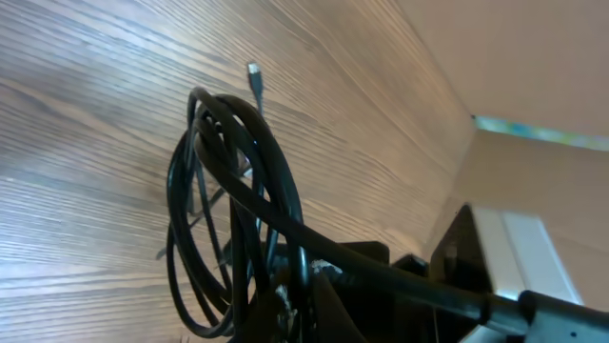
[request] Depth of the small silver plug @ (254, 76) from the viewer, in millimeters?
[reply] 408 mm
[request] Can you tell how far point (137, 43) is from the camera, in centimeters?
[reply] 31.5 cm
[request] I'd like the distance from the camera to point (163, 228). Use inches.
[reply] 15.2 in
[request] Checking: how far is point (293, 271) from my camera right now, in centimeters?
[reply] 8.6 cm
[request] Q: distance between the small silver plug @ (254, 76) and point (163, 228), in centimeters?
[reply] 22.7 cm
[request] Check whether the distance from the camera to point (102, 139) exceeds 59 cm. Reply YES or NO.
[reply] NO
